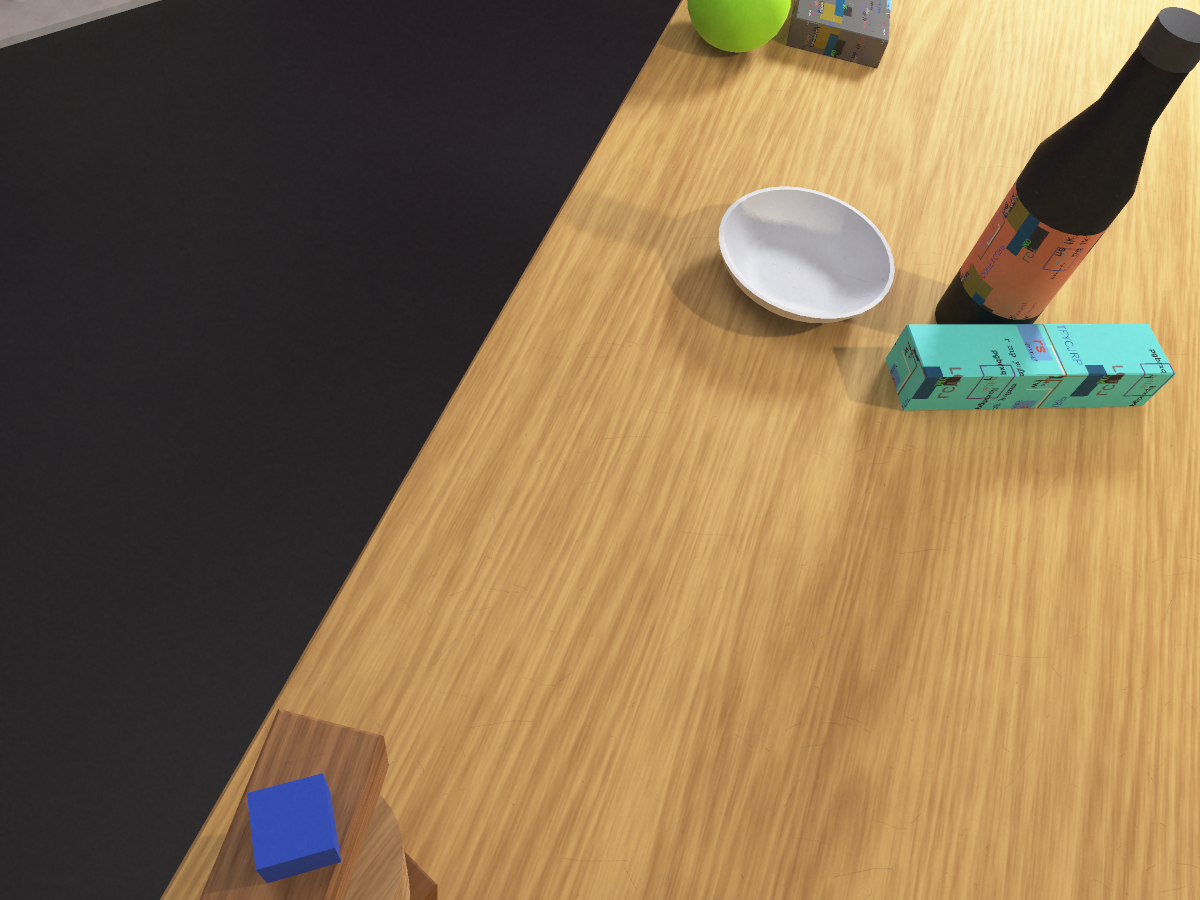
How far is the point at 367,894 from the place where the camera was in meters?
0.309

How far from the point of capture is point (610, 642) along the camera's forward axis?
51.1 centimetres

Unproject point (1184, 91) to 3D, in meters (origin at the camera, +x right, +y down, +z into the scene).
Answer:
(0.528, -0.324, 0.874)

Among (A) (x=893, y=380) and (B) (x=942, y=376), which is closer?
(B) (x=942, y=376)

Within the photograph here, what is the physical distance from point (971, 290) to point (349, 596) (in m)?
0.433

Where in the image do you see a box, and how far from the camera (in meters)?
[1026,366], 0.610 meters

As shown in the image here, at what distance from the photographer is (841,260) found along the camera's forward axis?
0.683 meters

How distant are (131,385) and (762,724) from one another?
4.798 feet

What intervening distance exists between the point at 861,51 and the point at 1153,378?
374mm

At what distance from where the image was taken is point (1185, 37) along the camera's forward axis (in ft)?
1.570

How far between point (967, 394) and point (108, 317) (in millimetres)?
1565

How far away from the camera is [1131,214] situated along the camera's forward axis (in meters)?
0.767

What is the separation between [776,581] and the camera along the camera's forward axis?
54.5 centimetres

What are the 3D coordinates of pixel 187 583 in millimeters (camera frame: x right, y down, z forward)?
(-624, 202, 1465)

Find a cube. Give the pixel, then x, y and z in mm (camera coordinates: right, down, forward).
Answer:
(293, 828), at (-83, 103, 264)

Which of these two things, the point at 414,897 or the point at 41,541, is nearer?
the point at 414,897

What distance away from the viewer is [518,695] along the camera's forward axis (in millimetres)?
489

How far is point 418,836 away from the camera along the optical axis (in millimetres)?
447
